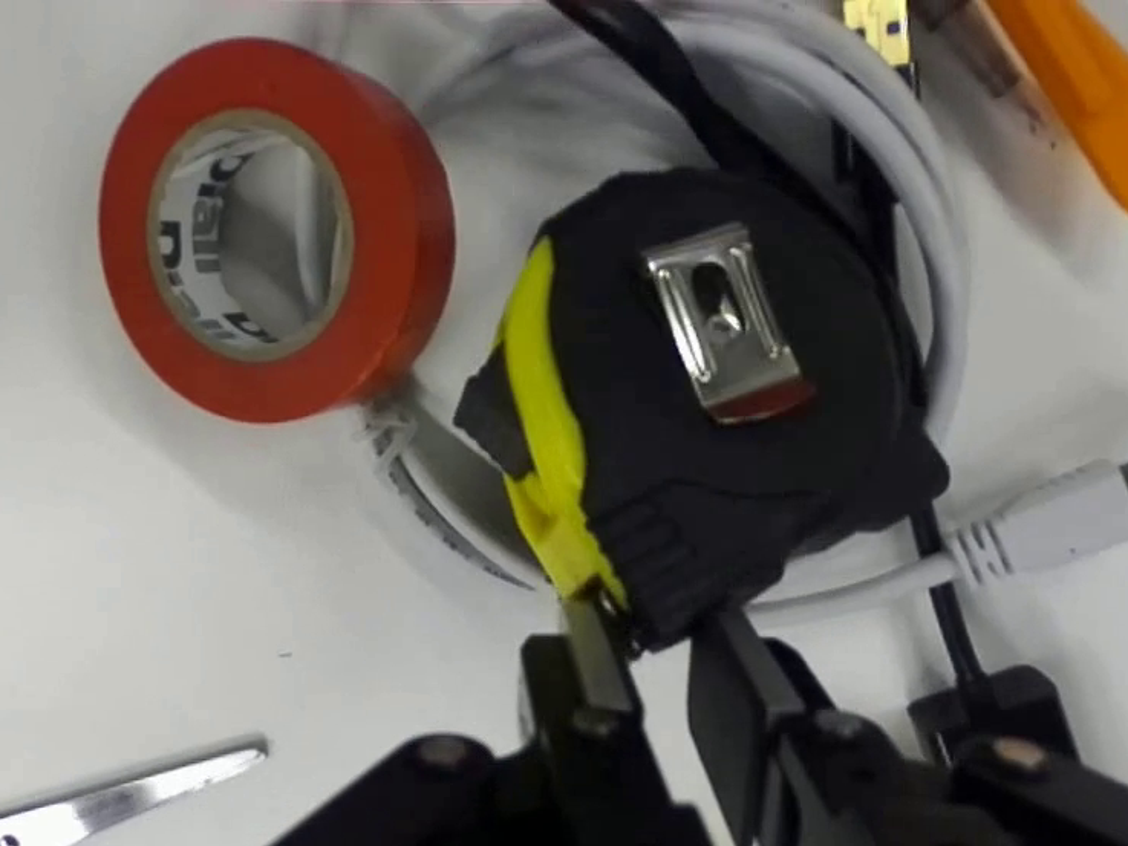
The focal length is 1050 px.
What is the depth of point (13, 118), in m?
0.212
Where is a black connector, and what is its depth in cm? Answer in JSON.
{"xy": [992, 716], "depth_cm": 21.6}
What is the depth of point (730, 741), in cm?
14.5
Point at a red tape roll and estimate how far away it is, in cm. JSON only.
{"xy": [403, 259], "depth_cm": 17.9}
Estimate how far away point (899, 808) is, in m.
0.105
